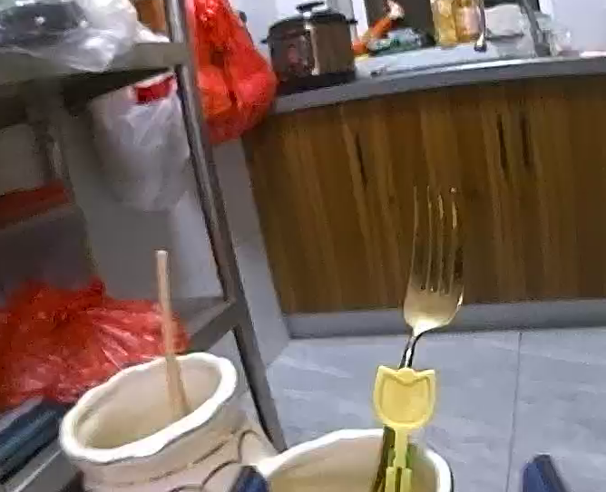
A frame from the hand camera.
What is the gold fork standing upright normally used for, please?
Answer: Picking up and eating food
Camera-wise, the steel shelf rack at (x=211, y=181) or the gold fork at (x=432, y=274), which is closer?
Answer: The gold fork.
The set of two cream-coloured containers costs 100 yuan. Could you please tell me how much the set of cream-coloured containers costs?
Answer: The set of cream-coloured containers costs 100 yuan.
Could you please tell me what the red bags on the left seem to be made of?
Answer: Thin plastic
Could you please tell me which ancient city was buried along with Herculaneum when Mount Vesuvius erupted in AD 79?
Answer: Pompeii
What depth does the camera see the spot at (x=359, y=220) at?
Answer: About 164.8 cm.
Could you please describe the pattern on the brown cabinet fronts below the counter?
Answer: The cabinet fronts have a streaky, vertical wood-grain pattern in lighter and darker browns.
